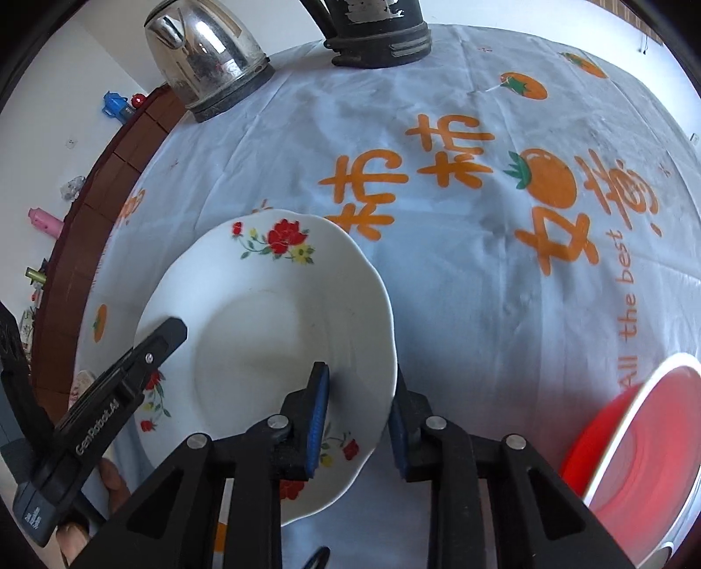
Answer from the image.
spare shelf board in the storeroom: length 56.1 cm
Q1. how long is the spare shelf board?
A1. The spare shelf board is 56.1 cm long.

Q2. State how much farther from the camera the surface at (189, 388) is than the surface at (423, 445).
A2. The surface at (189, 388) is 8.4 cm farther back.

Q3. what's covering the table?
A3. A pale bluish-grey cloth printed with orange characters and fruit covers it.

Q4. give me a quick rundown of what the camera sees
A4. A black gripper is reaching toward a white plate with red and yellow flowers, on a table with a pale printed cloth. A red container with a pale rim is at the lower right, and a shiny metal vessel and a dark one stand at the far edge. Some small colorful items are off to the left by a white wall.

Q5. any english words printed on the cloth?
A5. Yes, it has English words printed in orange near the right side.

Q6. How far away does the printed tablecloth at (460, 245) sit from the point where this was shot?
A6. 13.9 cm, roughly.

